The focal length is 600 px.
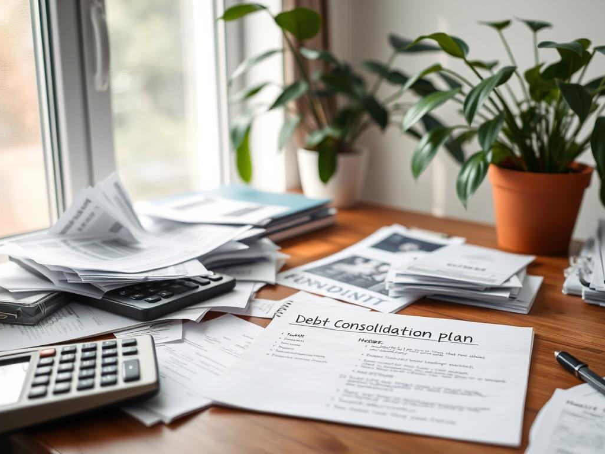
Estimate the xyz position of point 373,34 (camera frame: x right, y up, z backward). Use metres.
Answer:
(0.18, 0.50, -1.56)

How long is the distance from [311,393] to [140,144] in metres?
2.65

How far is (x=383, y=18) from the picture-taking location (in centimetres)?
152

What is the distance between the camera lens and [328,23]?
1.53m

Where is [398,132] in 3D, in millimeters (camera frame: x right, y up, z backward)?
(250, 247, -1560)

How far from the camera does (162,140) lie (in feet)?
10.4

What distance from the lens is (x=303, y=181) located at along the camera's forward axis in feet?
4.75

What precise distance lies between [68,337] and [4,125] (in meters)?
0.56

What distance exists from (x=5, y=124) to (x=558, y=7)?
1.12 meters

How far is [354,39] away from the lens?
1595 millimetres

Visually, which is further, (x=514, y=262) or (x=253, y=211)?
(x=253, y=211)

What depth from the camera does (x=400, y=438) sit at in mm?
575

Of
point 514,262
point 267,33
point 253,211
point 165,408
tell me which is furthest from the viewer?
point 267,33

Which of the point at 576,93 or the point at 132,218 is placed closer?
the point at 576,93

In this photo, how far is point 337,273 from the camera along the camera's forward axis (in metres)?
1.02

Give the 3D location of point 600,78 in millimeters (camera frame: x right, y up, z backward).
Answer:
(511, 255, -1012)

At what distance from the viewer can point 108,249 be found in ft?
3.19

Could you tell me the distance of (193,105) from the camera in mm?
1689

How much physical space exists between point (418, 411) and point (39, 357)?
410 mm

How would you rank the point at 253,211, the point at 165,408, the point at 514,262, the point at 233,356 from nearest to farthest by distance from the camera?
the point at 165,408 < the point at 233,356 < the point at 514,262 < the point at 253,211

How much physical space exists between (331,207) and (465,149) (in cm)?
38

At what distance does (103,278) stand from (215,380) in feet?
0.87

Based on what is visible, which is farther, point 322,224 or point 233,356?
point 322,224
